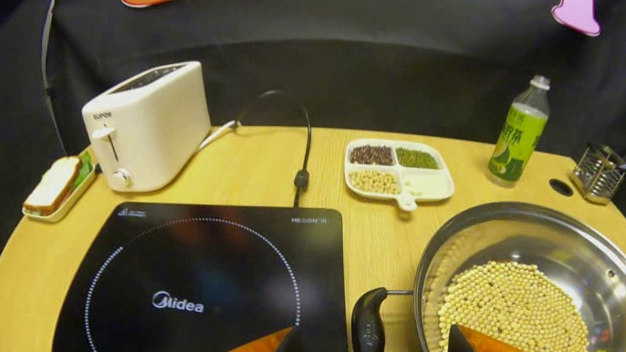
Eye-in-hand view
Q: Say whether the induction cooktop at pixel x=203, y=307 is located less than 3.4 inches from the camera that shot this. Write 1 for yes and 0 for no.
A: 0
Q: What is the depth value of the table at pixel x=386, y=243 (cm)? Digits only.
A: 31.2
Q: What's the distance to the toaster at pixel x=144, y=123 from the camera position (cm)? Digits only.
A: 33.3
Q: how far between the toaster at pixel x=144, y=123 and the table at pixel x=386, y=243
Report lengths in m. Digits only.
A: 0.350
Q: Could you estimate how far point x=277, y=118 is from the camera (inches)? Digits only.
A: 24.8
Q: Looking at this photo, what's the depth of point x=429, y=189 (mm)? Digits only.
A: 382
